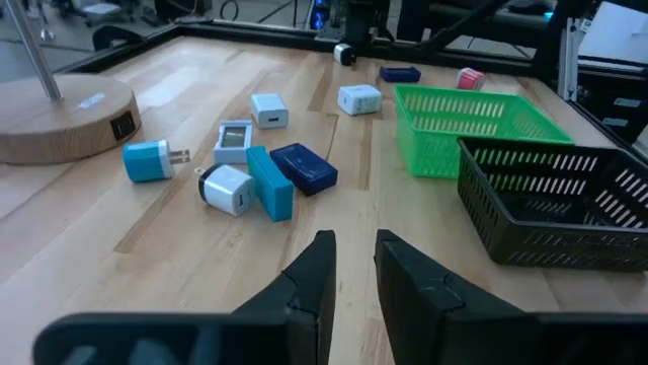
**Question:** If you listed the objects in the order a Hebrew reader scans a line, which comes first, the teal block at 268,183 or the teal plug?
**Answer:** the teal block

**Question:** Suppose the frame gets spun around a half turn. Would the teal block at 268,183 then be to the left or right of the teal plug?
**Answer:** left

